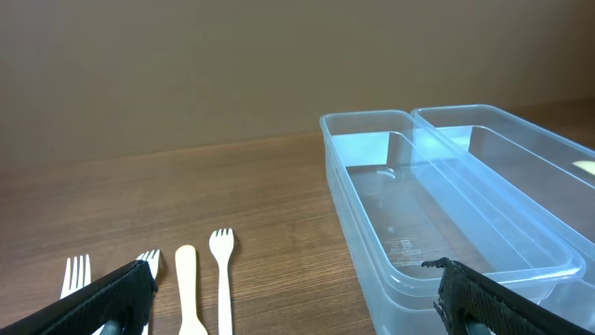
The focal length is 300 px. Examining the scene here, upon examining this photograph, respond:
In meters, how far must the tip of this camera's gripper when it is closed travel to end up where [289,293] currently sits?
0.220

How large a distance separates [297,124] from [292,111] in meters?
0.032

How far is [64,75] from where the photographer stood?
0.495 meters

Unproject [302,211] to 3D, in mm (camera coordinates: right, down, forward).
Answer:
(6, 59, 411)

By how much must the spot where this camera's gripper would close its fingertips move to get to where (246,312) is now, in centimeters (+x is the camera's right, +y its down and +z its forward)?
(-4.7, 10.0, 18.5)

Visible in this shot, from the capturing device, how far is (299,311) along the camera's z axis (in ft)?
0.917

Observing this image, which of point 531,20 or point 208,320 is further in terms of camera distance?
point 531,20

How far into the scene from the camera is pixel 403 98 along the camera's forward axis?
2.162 feet

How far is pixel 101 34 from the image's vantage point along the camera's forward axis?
0.477 m

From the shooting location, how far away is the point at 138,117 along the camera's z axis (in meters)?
0.555

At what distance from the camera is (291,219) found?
1.304 feet

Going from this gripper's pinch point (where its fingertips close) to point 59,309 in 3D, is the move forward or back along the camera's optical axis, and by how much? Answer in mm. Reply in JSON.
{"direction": "back", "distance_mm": 32}

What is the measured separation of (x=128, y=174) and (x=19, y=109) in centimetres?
21.0

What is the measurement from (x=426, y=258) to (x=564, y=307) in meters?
0.125

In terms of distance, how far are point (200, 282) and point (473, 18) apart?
68.6cm

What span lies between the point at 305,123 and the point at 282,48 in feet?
0.514

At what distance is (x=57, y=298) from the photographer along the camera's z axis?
0.302 meters

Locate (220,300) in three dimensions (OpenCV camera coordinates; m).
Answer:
(-0.075, 0.127, 0.291)

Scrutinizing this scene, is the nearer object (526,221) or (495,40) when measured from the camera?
(526,221)

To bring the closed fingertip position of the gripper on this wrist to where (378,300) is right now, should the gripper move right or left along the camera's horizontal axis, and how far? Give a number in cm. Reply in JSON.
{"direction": "right", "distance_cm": 6.4}

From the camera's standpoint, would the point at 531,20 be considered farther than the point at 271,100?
Yes

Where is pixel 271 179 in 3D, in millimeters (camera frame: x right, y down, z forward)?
(-43, 17, 488)

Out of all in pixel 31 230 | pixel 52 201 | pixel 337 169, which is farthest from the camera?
pixel 52 201

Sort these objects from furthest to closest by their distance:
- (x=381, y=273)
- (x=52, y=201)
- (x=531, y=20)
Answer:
(x=531, y=20), (x=52, y=201), (x=381, y=273)

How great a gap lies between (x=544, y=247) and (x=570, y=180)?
0.154 meters

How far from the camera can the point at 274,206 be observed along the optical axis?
424 mm

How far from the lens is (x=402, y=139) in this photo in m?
0.462
